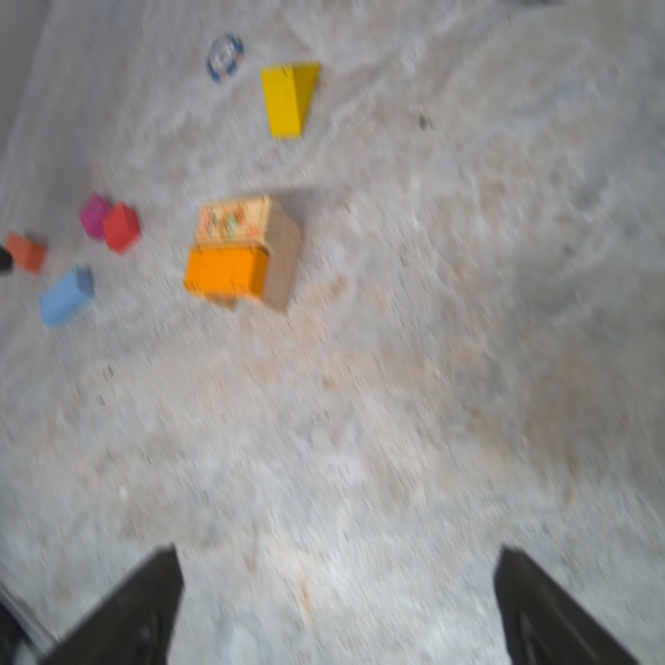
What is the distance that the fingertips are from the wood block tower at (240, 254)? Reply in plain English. The straight-line distance between the gripper tips and the wood block tower at (240, 254) is 0.193 m.
